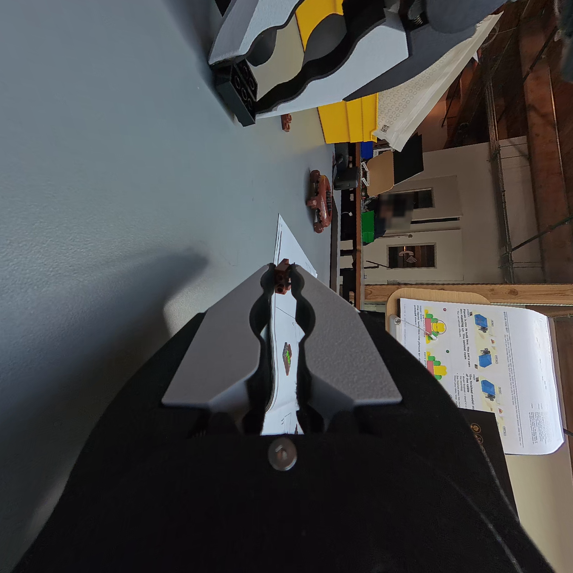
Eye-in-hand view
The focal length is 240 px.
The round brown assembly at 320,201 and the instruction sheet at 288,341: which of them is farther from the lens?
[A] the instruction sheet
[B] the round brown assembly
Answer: B
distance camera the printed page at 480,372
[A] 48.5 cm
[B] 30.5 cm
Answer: A
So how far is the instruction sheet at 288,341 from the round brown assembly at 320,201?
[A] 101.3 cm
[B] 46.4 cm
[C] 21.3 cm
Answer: C
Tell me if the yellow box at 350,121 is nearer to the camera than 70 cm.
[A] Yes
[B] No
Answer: A
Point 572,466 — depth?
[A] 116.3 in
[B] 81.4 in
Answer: A
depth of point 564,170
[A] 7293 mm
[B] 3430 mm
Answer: B
